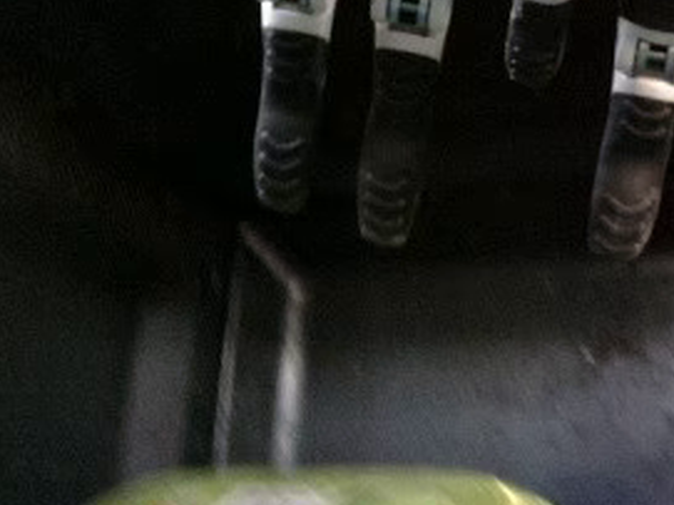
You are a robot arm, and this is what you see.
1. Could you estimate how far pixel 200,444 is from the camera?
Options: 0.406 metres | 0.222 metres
0.406 metres
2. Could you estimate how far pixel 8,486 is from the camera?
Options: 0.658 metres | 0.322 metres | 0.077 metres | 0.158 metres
0.322 metres
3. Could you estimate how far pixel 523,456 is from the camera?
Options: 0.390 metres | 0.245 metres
0.390 metres
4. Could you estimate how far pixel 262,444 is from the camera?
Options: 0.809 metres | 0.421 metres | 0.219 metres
0.421 metres
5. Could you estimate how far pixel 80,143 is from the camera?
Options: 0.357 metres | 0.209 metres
0.357 metres
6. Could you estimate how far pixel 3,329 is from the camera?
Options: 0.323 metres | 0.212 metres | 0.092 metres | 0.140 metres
0.323 metres
